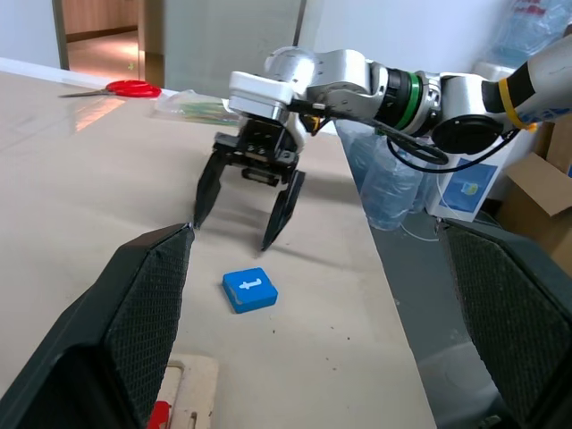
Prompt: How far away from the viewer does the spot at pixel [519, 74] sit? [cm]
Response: The depth is 32.6 cm.

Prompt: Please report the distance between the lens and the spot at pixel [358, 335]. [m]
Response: About 0.240 m.

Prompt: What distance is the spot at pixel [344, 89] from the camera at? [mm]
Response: It's about 309 mm away.

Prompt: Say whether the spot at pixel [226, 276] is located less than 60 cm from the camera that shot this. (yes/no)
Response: Yes.

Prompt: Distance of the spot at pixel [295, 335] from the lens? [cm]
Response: It's roughly 23.0 cm from the lens.

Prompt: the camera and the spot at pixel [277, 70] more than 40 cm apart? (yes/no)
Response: No.

